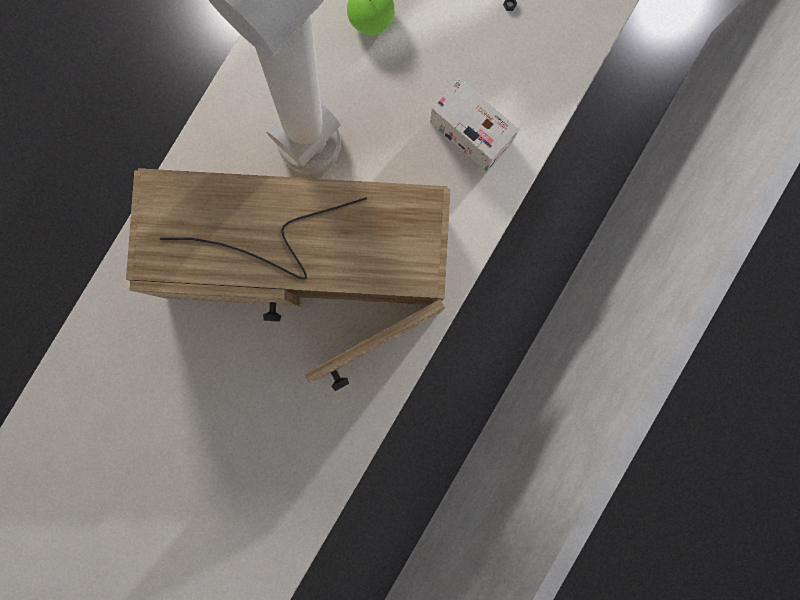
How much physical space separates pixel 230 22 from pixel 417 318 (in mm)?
541

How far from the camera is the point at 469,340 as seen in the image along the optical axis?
2065mm

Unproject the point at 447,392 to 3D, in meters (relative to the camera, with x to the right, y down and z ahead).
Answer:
(0.117, 0.229, 2.057)

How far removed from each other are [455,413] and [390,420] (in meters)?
0.75

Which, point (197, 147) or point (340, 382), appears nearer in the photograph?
point (340, 382)

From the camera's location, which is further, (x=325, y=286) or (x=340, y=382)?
(x=340, y=382)

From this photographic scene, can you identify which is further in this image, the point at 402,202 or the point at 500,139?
the point at 500,139

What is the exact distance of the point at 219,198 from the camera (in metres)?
1.15

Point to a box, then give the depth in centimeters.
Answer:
(473, 124), 127.0 centimeters

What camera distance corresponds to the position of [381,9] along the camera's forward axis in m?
1.30

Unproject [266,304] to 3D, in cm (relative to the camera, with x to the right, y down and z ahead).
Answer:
(-21.2, 0.7, 132.2)

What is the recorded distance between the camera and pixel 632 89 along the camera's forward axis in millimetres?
2102

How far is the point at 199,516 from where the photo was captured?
131.4 centimetres

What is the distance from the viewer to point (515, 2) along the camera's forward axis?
1353mm

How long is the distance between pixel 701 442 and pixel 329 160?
126.3 cm

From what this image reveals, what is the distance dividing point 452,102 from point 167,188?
0.45 metres

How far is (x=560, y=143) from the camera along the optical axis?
2.09 meters

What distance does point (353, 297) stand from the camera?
1.32 m
